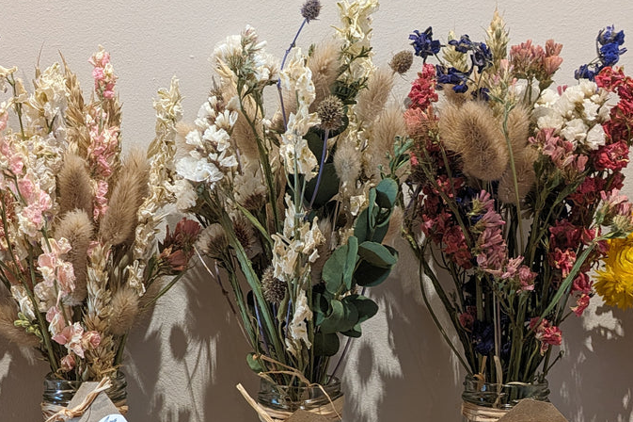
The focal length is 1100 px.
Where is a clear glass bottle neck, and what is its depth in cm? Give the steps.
Location: (502, 393)
Edge pixels: (463, 394), (550, 393)
Size in pixels = √((550 - 463)² + (394 - 393)²) = 87 px
True size ≈ 4.3 cm
Distance = focal length × true size / size in pixels = 1100 × 4.3 / 87 = 54.4 cm
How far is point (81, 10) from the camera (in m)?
0.598
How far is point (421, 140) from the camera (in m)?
0.533
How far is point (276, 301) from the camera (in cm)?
52.7
